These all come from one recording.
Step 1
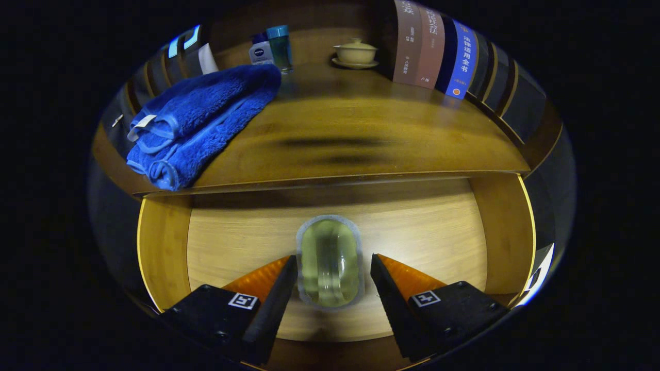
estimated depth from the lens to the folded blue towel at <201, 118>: 8.9cm.
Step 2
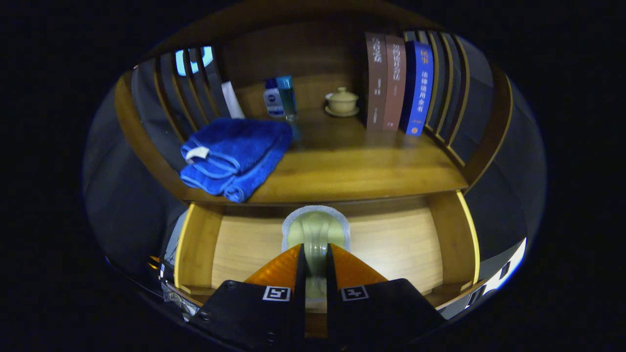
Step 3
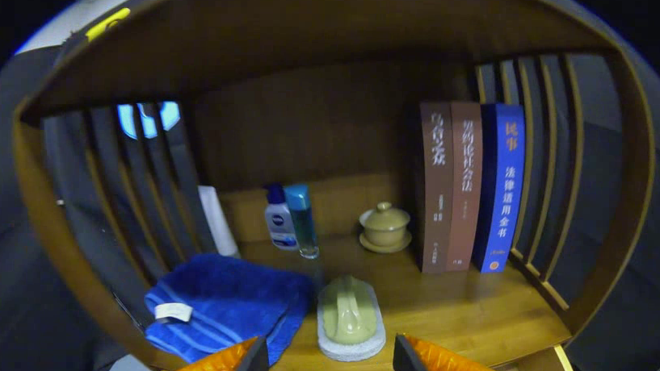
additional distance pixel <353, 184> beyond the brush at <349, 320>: 24.9cm.
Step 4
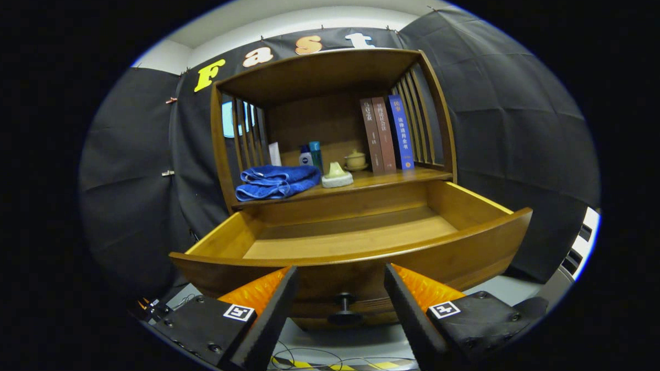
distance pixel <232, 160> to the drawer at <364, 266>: 109.0cm.
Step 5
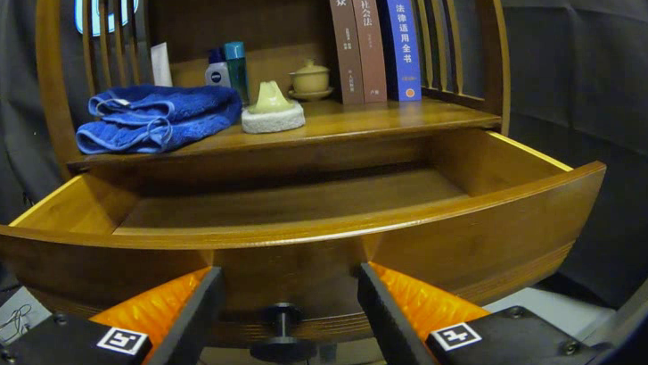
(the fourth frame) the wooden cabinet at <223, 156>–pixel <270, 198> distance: 17.5cm.
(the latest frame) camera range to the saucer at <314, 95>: 49.5cm.
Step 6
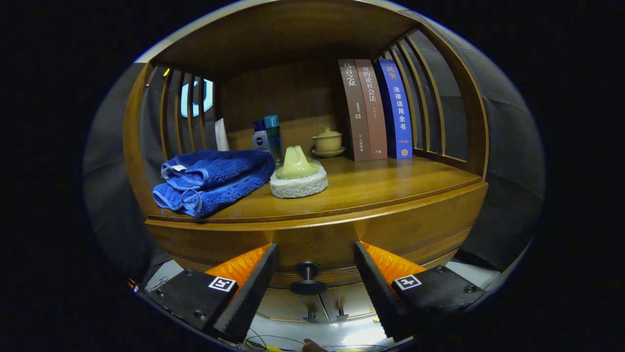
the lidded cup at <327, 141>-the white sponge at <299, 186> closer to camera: The white sponge.
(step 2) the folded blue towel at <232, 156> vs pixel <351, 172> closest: The folded blue towel at <232, 156>.
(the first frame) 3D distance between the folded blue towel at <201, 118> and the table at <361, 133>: 13.1cm.
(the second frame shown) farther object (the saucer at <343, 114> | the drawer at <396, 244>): The saucer.
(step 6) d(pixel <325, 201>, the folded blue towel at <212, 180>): 13.9cm.
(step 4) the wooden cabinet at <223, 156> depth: 38.6cm.
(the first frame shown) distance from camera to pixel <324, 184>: 10.3cm.
